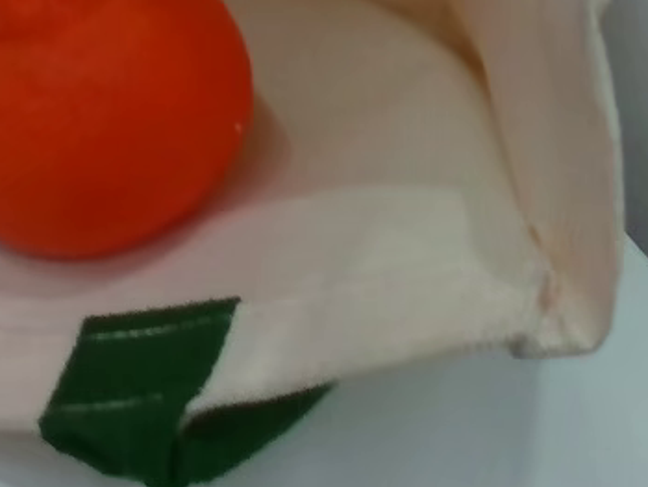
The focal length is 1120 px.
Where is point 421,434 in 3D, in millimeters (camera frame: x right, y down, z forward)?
(24, 48, 291)

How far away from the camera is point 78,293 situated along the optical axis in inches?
10.94

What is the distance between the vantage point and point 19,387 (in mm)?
261

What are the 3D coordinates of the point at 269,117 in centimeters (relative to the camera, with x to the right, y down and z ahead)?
(-1.5, -3.5, 31.1)

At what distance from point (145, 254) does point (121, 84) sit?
0.051m

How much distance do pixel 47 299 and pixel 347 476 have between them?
8.6 cm

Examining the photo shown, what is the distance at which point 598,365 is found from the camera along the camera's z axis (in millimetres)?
321

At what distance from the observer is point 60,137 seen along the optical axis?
25.4 cm

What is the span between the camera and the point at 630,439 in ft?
1.010

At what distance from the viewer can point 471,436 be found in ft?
0.963

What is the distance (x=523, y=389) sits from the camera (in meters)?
0.308

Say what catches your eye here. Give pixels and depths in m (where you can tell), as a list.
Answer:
- orange [76, 99]: 0.252 m
- handbag [410, 237]

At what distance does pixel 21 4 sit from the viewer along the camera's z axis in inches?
9.75

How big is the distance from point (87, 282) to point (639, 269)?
0.555 feet

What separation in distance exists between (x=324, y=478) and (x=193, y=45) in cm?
11.0
